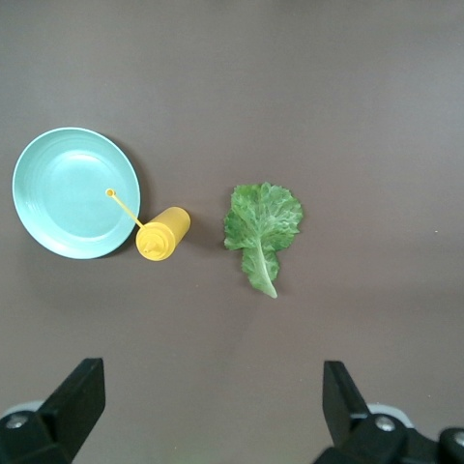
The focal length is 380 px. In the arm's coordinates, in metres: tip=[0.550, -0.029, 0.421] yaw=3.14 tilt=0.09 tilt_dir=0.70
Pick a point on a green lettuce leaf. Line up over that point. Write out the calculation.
Green lettuce leaf: pixel (264, 217)
Going straight down, the gripper lands at: (250, 226)
Offset right in the picture ≈ 0.021 m
Offset up in the picture ≈ 0.015 m
Picture right, in the arm's axes = (cos(yaw), sin(yaw)) = (cos(3.14), sin(3.14)) = (-1.000, 0.002)
Picture up, in the arm's axes = (-sin(yaw), cos(yaw)) = (-0.002, -1.000)
Move = offset right * picture right + offset up * picture up = 0.021 * (-1.000, 0.002) + 0.015 * (-0.002, -1.000) = (-0.021, -0.015) m
Target = tip + move = (0.550, -0.029) + (-0.021, -0.015) = (0.529, -0.044) m
Length of the move = sqrt((-0.021)^2 + (-0.015)^2) = 0.026 m
Lined up before moving (within 0.02 m)? 0.026 >= 0.02, so no
